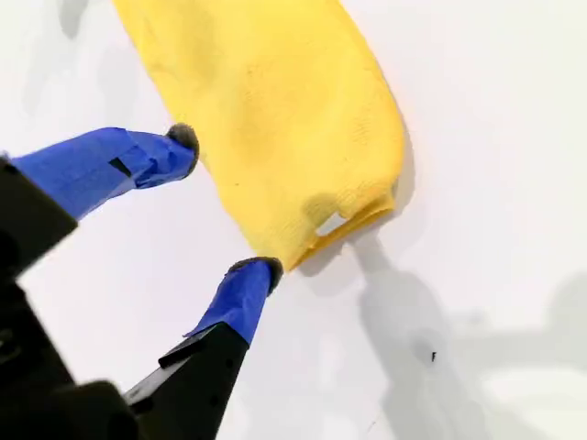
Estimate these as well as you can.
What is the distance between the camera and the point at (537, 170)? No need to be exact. 0.17 m.
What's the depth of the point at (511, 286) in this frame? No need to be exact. 0.18 m.
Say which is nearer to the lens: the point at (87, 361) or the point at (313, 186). The point at (313, 186).
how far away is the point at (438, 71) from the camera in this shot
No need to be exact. 0.20 m.
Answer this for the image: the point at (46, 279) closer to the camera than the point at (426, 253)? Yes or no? No.
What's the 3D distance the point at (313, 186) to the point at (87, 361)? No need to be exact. 0.29 m.
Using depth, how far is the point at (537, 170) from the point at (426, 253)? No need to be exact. 0.06 m.
